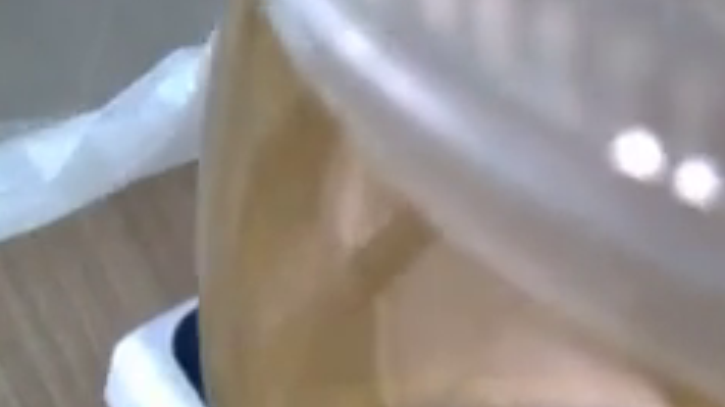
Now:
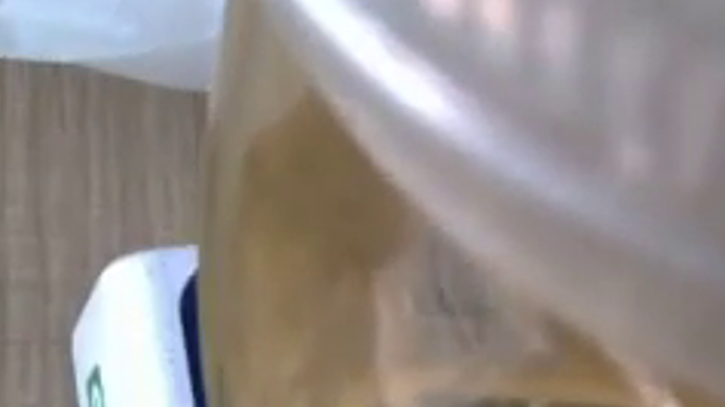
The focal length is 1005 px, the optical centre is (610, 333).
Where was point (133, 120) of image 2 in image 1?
[71, 227]
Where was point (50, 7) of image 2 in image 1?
[7, 204]
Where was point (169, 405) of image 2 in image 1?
out of view
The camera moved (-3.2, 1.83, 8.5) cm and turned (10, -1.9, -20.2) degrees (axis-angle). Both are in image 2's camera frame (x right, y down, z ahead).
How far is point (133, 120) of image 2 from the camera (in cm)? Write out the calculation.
Same point in image 1: (71, 227)
Lens distortion: small
Without the rotation = (71, 227) rotated by (-10, 1.9, 20.2) degrees = (159, 232)
Disparity in y = 232 - 120 = 112 px
Pixels from centre = 232 - 333 = -101 px
Depth = (focal length * move down - pixels from centre * move ahead) / disparity = (1005 * 1.83 - (-101) * 8.5) / 112 = (1839.15 - (-858.5)) / 112 = 2697.65 / 112 = 24.1 cm
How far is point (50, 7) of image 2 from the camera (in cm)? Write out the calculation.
Same point in image 1: (7, 204)
Lens distortion: small
Without the rotation = (7, 204) rotated by (-10, 1.9, 20.2) degrees = (112, 191)
Disparity in y = 191 - 7 = 184 px
Pixels from centre = 191 - 333 = -142 px
Depth = (focal length * move down - pixels from centre * move ahead) / disparity = (1005 * 1.83 - (-142) * 8.5) / 184 = (1839.15 - (-1207)) / 184 = 3046.15 / 184 = 16.6 cm
